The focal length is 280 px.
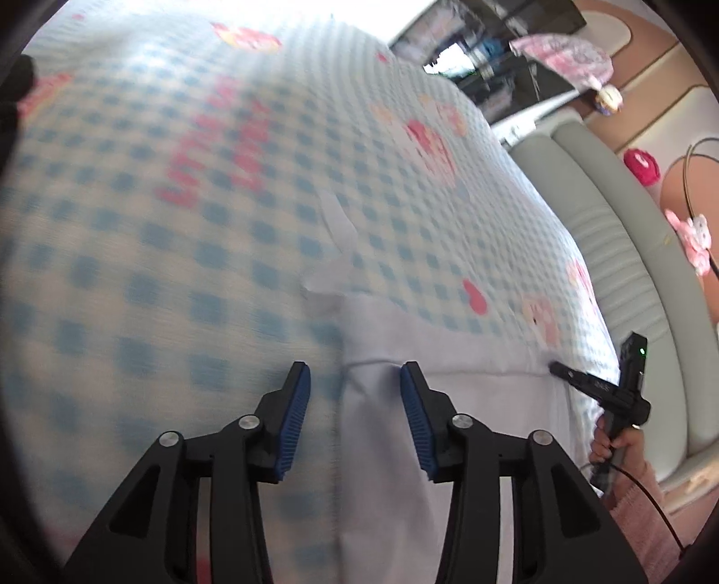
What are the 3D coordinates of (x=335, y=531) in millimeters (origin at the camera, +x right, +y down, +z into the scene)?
(-7, 100, 87)

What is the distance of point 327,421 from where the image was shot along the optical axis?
11.3cm

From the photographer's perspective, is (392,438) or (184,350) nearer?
(184,350)

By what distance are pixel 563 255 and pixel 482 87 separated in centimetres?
157.4

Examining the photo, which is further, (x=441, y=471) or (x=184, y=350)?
(x=184, y=350)

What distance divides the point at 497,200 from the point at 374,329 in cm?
50.8

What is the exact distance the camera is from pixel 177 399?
81 mm

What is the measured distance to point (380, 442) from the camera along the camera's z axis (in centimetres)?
11.6

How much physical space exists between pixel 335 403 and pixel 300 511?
5.2 centimetres

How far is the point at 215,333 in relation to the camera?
102 millimetres

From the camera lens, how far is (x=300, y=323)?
129mm

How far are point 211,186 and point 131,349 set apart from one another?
99mm

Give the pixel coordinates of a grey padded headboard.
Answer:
(629, 270)

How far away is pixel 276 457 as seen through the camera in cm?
6.8

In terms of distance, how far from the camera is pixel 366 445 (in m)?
0.11

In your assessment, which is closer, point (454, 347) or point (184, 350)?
point (184, 350)

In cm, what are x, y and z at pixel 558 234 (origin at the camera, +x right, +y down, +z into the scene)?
(52.0, -16.3, 54.4)

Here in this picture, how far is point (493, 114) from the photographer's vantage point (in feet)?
4.88
